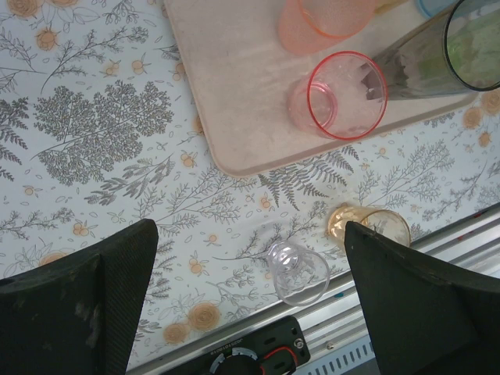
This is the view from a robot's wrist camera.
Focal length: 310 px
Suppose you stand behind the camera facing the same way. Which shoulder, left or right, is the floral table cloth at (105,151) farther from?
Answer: right
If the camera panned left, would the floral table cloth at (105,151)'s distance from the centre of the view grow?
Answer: no
